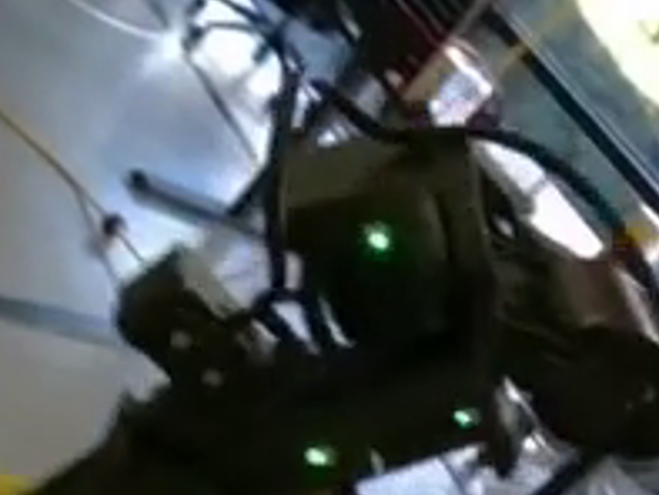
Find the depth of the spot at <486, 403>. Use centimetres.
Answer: It's about 40.1 cm away.
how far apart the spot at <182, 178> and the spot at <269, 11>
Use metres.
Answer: It's about 1.468 m.
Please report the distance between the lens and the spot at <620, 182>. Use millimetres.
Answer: Approximately 3850 mm.
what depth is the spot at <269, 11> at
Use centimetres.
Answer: Somewhere near 464.6 cm.
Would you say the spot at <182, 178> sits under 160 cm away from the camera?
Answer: no
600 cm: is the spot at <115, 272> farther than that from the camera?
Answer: no
